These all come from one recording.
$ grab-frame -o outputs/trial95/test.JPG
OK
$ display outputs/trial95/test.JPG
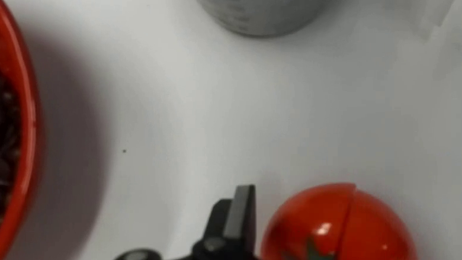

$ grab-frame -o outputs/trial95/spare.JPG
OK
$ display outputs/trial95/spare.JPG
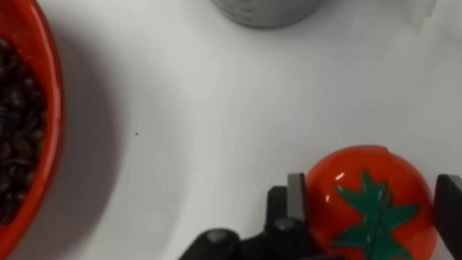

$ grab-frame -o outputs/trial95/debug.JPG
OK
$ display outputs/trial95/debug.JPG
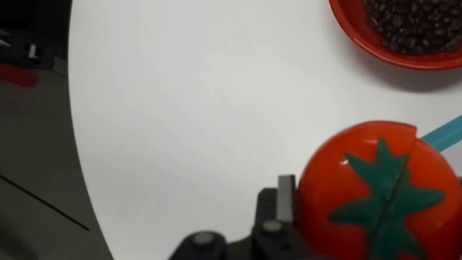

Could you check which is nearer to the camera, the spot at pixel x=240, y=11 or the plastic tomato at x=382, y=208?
the plastic tomato at x=382, y=208
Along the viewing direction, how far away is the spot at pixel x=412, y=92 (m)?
0.369 meters
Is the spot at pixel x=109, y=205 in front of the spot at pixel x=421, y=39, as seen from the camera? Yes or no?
no
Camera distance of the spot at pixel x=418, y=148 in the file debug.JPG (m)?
0.141 meters
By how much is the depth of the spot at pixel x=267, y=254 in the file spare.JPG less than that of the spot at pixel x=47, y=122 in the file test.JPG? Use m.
0.099 meters
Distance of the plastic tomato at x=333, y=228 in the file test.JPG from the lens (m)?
0.151 meters
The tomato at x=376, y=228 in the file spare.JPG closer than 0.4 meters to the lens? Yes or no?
yes
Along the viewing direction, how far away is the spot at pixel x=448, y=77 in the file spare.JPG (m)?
0.197 meters
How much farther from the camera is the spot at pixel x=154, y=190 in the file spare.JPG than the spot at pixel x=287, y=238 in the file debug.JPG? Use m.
0.101 meters
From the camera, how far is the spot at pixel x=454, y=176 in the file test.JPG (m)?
0.179 meters
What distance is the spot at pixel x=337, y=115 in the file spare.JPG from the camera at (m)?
0.205 meters
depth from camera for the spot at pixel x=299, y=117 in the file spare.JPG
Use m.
0.209 meters
